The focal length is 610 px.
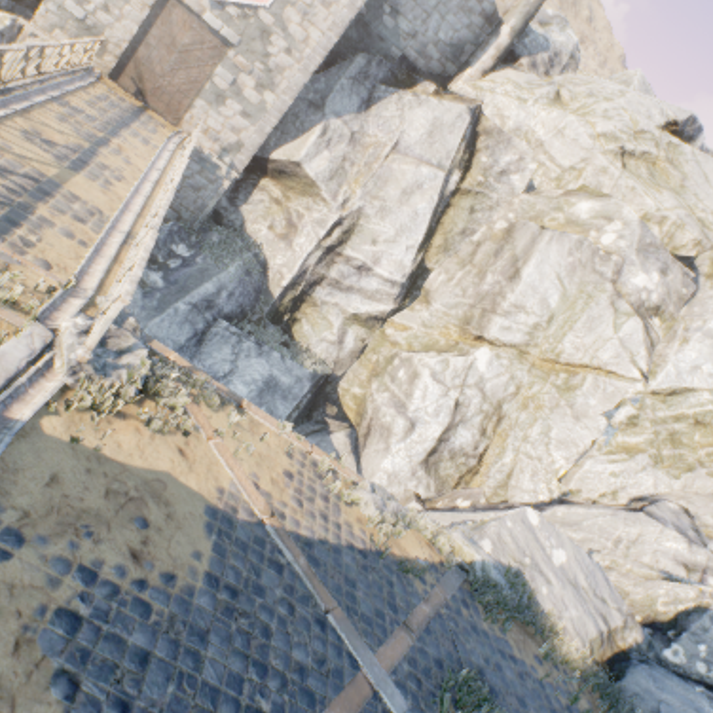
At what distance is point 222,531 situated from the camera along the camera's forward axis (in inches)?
305

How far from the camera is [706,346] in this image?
20.2 m

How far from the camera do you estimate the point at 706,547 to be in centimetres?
1568

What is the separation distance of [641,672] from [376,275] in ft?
54.2

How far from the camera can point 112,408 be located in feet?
25.9

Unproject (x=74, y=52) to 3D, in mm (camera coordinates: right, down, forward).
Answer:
(-8724, -9464, 18172)

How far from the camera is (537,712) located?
30.6ft

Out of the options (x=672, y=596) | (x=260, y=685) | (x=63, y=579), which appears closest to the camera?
(x=63, y=579)

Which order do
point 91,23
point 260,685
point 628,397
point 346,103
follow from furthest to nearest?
point 346,103, point 91,23, point 628,397, point 260,685

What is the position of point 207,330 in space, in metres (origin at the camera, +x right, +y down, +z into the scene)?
(-5.65, -1.05, 23.15)

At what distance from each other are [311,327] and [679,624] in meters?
15.9

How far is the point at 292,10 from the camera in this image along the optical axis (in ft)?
72.9

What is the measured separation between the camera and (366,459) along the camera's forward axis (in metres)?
21.8

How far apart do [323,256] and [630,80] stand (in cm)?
2146

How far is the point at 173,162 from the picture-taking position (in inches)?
759

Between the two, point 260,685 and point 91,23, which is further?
point 91,23

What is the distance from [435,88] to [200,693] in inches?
1014

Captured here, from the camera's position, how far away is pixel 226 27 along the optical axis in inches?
869

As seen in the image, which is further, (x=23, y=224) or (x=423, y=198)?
(x=423, y=198)

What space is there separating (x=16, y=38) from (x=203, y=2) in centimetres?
749

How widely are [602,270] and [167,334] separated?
1626cm

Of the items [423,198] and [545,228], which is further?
[423,198]

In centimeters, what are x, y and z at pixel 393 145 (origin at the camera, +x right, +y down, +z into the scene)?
(161, -922, 2559)
